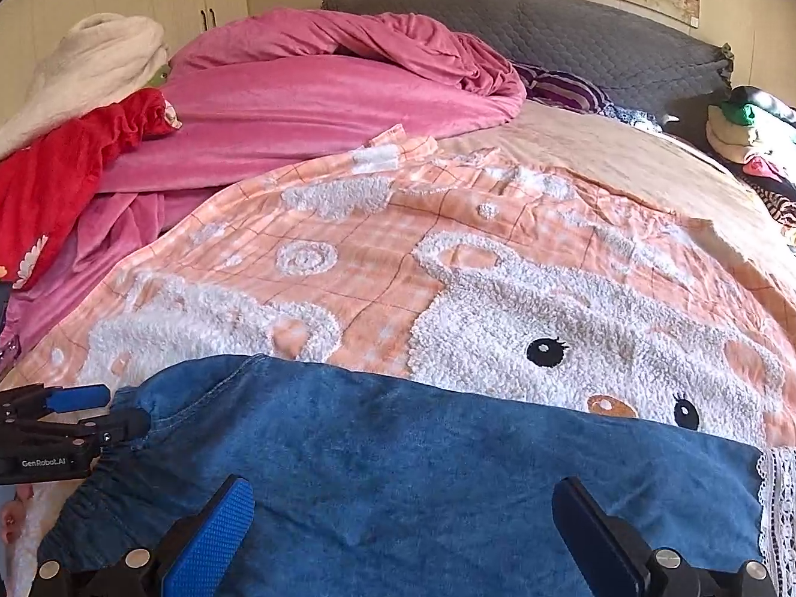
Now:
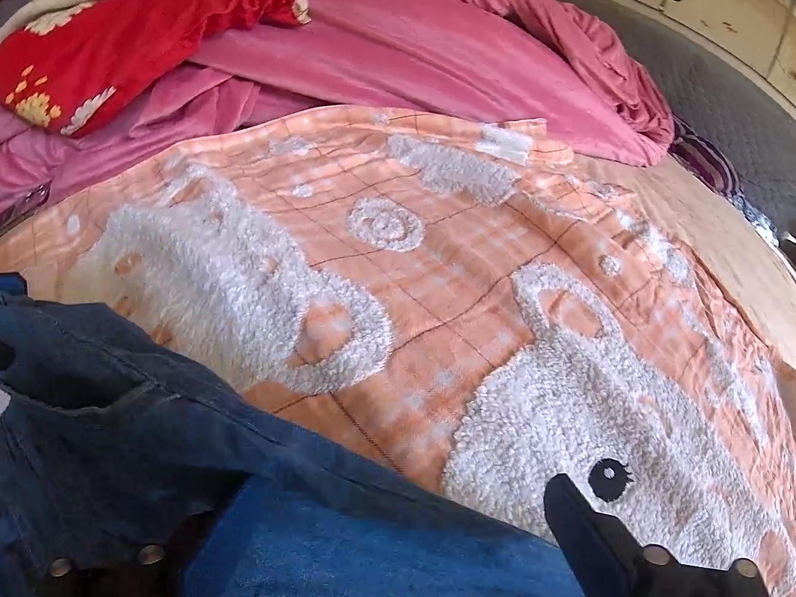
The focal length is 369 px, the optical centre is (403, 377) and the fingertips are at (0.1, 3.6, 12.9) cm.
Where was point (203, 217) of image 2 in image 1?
[167, 306]
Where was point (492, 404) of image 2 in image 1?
[426, 334]
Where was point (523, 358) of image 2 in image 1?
[441, 300]
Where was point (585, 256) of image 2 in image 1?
[464, 213]
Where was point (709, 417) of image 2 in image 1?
[622, 281]
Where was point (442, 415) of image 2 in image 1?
[394, 355]
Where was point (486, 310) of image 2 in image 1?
[402, 282]
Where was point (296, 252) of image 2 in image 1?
[248, 300]
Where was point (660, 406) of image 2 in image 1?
[571, 291]
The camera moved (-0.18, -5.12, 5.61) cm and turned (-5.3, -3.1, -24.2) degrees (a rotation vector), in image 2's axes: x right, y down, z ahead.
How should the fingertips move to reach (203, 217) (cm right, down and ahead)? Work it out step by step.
In image 1: (167, 306)
Lens distortion: too large to triangulate
Depth: about 22.0 cm
Right of the camera: about -14.5 cm
Down from the camera: about -11.6 cm
From the fingertips = (right, down, depth) - fingertips = (-14.5, -11.6, 22.0) - (0.1, 3.6, 12.9) = (-14.6, -15.2, 9.1) cm
Between the fingers? no
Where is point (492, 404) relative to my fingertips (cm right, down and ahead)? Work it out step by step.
In image 1: (426, 334)
Lens distortion: small
With the camera's turn undone = (426, 334) rotated by (5.3, 3.1, 24.2) degrees = (469, 317)
Shift in y = 317 - 404 = -87 px
Pixels from centre = 317 - 377 = -60 px
Depth = (focal length * move down - pixels from centre * move ahead) / shift = (369 * (-5.12) - (-60) * 5.61) / (-87) = (-1889.28 - (-336.6)) / (-87) = -1552.68 / (-87) = 17.8 cm
Right of the camera = (x - centre x) * depth / focal length = (492 - 403) * 17.8 / 369 = 4.3 cm
Down from the camera = (y - centre y) * depth / focal length = (404 - 377) * 17.8 / 369 = 1.3 cm
From the fingertips = (right, down, depth) - fingertips = (4.3, 1.3, 17.8) - (0.1, 3.6, 12.9) = (4.2, -2.3, 4.9) cm
Between the fingers? no
